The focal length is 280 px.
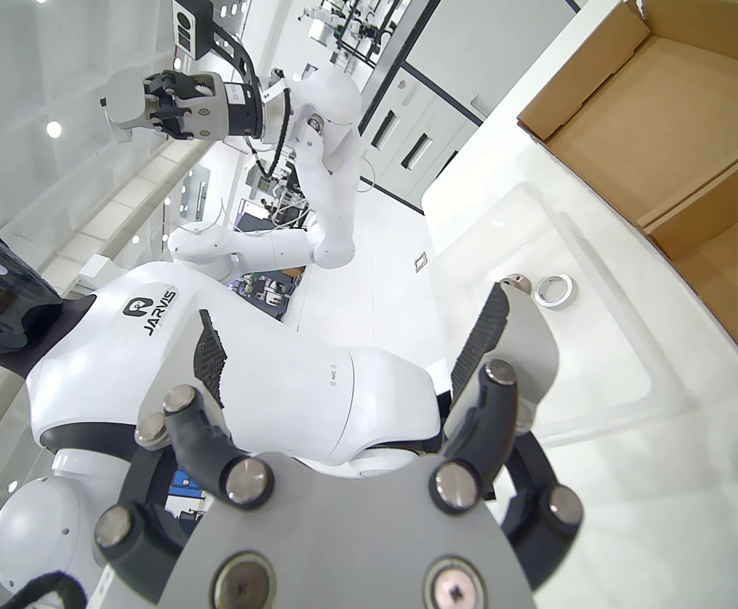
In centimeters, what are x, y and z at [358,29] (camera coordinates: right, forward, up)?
(2.4, 237.6, 237.5)

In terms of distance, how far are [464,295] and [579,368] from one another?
0.238 meters

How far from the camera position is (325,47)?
428.9 centimetres

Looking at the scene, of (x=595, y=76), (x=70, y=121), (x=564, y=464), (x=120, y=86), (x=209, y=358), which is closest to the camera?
(x=209, y=358)

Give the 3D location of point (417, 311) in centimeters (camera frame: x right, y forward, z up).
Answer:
(41.0, 190.0, -12.1)

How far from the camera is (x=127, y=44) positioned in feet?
12.198

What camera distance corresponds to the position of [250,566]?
1.77 inches

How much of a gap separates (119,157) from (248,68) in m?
6.170

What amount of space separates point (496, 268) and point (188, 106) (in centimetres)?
48.6

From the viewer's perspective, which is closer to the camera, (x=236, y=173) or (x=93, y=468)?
(x=93, y=468)

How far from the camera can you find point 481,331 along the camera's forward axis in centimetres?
9.0

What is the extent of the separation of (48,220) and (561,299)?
5.835 meters

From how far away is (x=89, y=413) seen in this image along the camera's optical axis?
0.968 feet

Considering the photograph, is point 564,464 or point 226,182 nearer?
point 564,464

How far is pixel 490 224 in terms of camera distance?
0.431m

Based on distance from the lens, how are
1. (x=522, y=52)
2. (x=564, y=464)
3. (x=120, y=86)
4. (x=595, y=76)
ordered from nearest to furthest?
1. (x=120, y=86)
2. (x=564, y=464)
3. (x=595, y=76)
4. (x=522, y=52)

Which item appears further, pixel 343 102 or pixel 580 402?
pixel 343 102

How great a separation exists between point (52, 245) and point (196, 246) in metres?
5.519

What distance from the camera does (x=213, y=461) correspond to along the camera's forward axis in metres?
0.060

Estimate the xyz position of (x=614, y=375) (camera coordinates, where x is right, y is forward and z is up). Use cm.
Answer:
(27.5, 27.6, -8.7)

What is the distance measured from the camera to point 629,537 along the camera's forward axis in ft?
0.703

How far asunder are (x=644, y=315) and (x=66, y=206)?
6057 millimetres

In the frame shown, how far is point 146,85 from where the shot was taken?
10.36 inches
